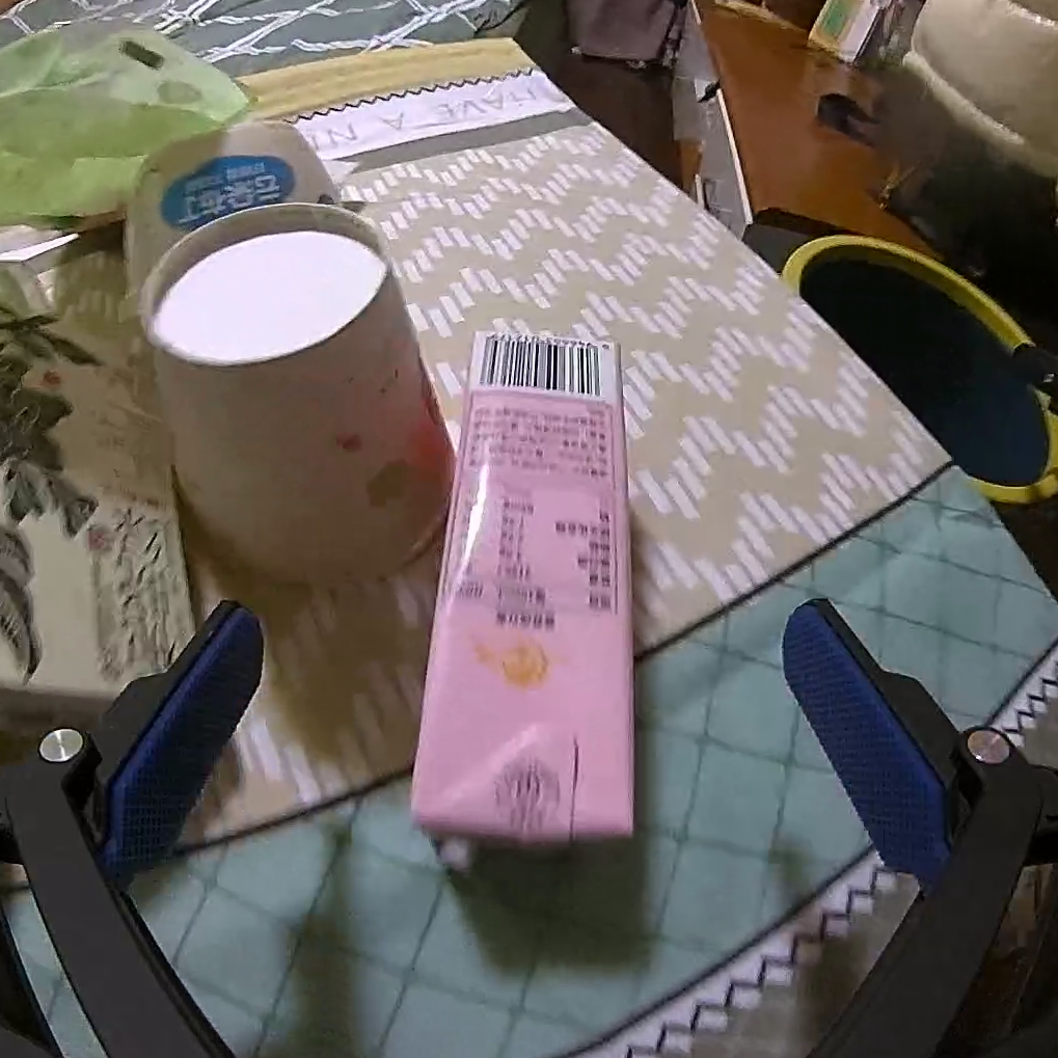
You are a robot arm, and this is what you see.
which of the bench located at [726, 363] and the pink drink carton does the camera see from farther away the bench
For a two-finger grasp, how wide is the pink drink carton? 3.8 cm
